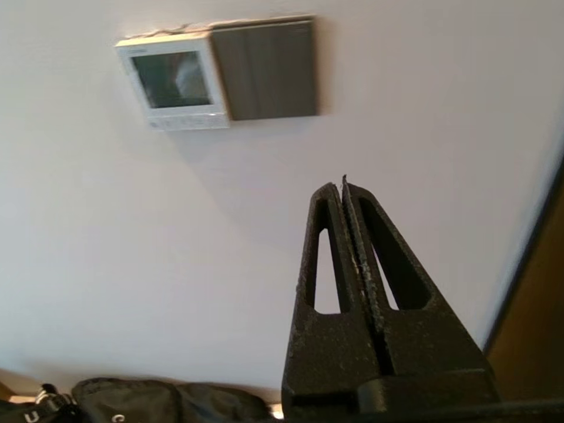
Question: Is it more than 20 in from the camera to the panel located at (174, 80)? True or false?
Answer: False

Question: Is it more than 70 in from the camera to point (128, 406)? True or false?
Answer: False

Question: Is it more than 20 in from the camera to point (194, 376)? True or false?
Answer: True

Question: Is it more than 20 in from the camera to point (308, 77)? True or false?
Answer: False

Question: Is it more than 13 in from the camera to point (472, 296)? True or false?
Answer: True

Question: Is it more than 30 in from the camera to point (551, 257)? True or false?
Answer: False

